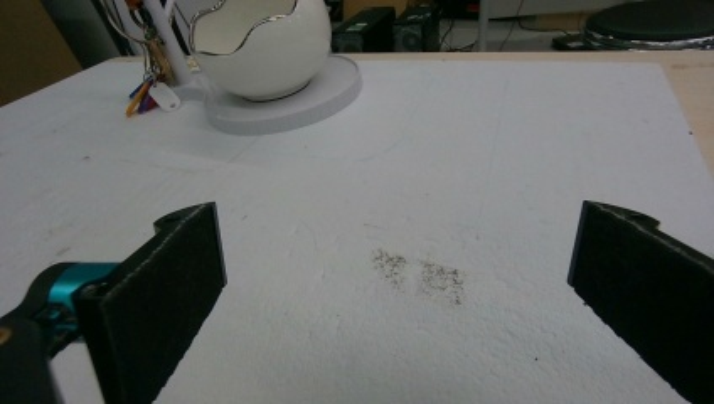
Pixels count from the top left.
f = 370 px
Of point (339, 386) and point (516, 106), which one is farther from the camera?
point (516, 106)
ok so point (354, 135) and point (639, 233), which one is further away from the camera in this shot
point (354, 135)
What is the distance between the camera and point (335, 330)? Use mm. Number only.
173
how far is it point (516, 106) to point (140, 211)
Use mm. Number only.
310
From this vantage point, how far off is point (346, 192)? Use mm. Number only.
252
